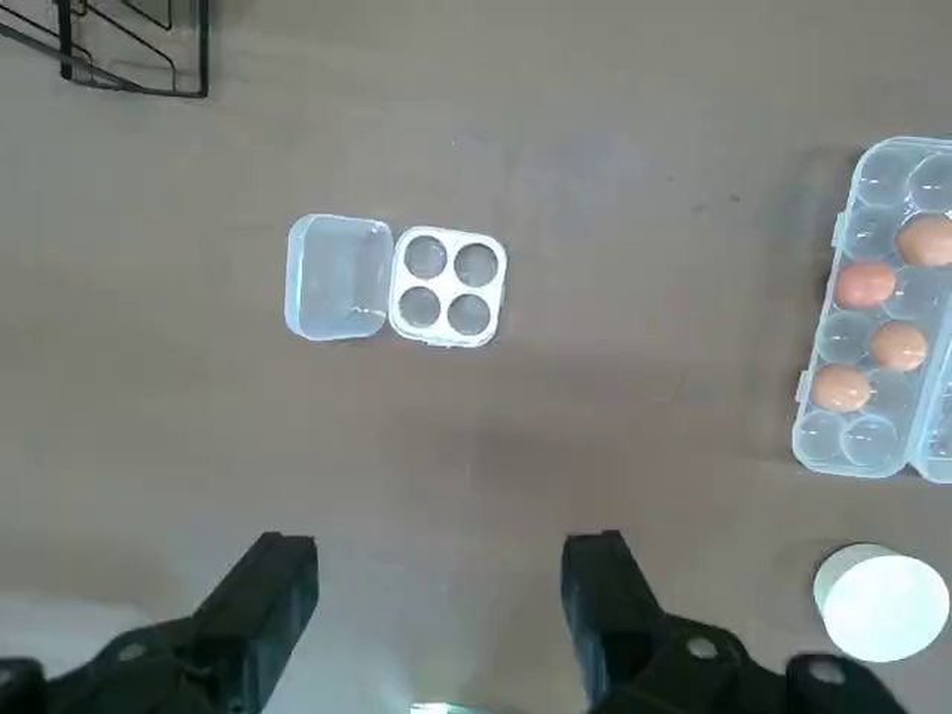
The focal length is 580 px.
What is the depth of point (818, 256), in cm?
53.8
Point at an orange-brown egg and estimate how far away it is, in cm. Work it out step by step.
Position in the image: (897, 345)
Endpoints: (882, 364), (917, 329)
Span in the image = sqrt((917 - 882)**2 + (364 - 329)**2) = 49 px
Physical span ~ 4.2 cm
Distance from the camera = focal length * physical span / span in the image = 580 * 4.2 / 49 = 49.7 cm
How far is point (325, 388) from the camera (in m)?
0.59
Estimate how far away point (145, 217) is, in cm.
55.8
